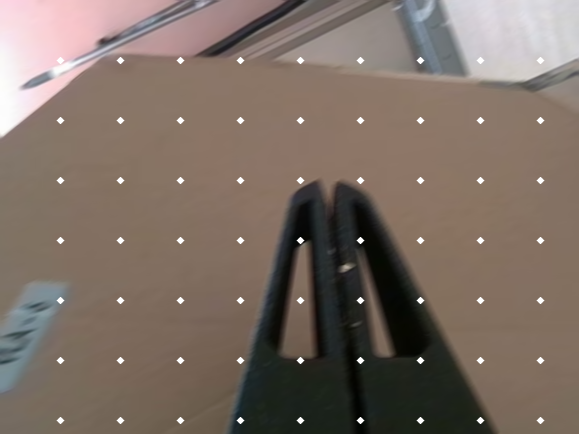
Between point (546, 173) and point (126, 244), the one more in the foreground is point (126, 244).
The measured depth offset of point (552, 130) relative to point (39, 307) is ten centimetres.
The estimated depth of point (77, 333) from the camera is fourteen centimetres.
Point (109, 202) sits nineteen centimetres from the camera.
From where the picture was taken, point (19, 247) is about sixteen centimetres away.
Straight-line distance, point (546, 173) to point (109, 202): seventeen centimetres.
